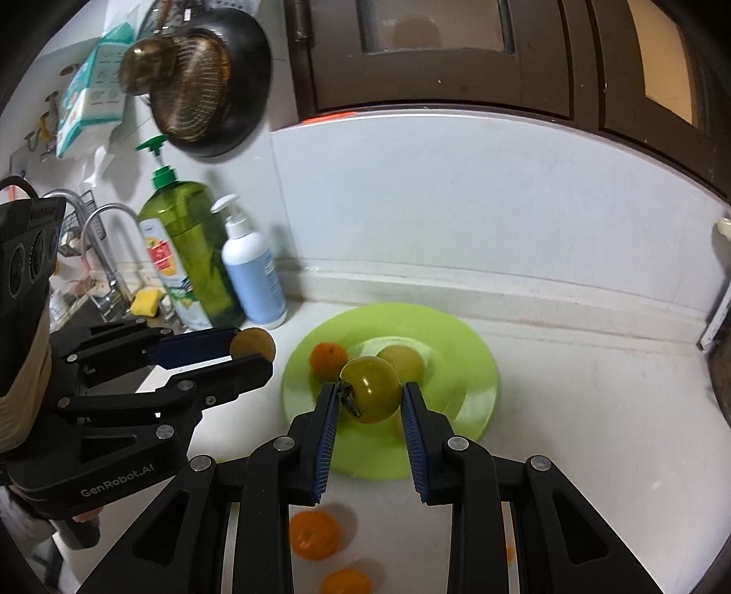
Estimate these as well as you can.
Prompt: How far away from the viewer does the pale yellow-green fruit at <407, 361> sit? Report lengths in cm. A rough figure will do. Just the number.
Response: 25

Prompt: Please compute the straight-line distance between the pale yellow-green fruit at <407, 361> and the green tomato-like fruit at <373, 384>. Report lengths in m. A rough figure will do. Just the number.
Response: 0.15

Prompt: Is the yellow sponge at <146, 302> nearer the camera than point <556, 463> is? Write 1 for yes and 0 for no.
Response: 0

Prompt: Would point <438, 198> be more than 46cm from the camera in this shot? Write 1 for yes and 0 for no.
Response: 0

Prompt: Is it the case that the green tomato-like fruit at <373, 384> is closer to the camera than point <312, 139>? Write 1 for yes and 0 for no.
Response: 1

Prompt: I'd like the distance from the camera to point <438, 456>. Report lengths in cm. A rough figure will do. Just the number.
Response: 7

